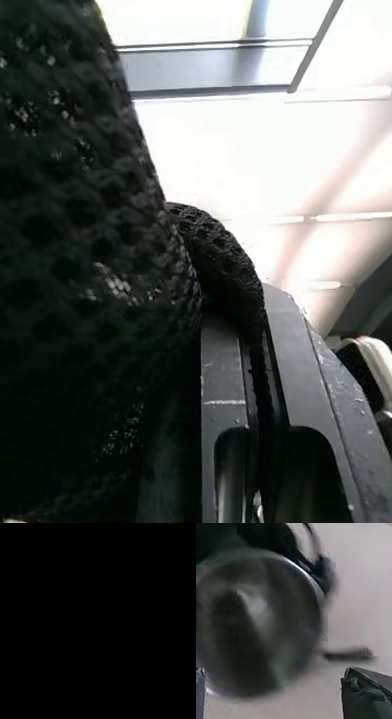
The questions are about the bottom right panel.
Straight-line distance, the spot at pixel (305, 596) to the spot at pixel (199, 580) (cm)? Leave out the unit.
4.1
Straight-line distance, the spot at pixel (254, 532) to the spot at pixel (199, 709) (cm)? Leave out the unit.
8.4
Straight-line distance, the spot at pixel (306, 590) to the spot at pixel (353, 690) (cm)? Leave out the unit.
6.0
